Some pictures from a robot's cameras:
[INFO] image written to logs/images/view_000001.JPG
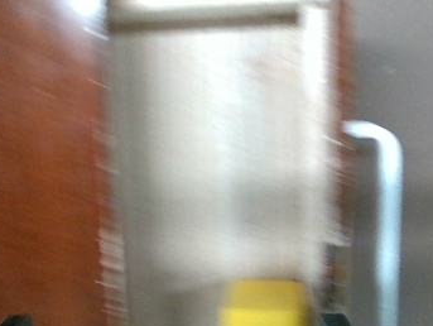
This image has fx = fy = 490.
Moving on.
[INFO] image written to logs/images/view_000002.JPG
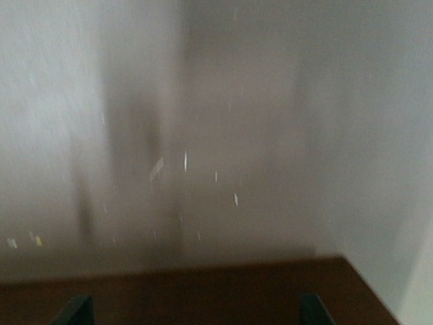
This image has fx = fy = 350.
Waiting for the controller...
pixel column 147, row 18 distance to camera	211 millimeters
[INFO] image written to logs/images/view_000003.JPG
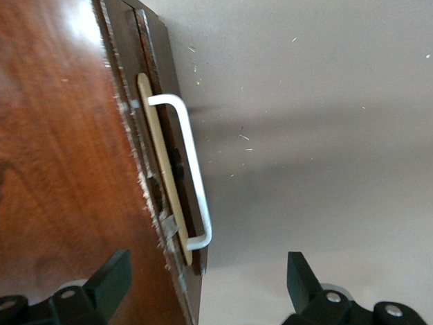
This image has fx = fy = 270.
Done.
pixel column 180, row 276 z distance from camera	251 millimeters
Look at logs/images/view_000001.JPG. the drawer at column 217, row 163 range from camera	303 millimeters
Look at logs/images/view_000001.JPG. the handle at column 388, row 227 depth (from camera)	448 millimeters
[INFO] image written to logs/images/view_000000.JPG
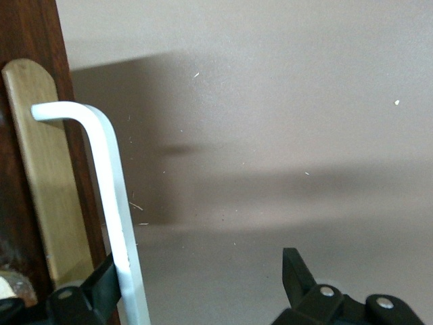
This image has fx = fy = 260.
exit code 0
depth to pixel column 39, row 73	132 millimeters
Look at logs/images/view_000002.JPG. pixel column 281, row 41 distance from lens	230 millimeters
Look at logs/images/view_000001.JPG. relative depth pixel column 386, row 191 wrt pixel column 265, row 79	153 millimeters
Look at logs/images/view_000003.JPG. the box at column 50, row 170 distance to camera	205 millimeters
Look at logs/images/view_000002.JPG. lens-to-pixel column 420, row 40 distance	246 millimeters
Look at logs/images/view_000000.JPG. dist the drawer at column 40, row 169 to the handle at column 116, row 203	42 millimeters
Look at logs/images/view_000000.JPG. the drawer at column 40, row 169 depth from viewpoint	125 millimeters
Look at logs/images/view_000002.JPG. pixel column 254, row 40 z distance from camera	227 millimeters
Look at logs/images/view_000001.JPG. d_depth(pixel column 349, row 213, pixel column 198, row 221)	140 millimeters
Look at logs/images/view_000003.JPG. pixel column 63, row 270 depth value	239 millimeters
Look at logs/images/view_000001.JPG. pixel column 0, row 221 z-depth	269 millimeters
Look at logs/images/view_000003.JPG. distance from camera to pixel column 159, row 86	273 millimeters
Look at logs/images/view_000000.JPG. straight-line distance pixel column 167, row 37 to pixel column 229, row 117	97 millimeters
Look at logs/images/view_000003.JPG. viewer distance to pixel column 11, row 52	176 millimeters
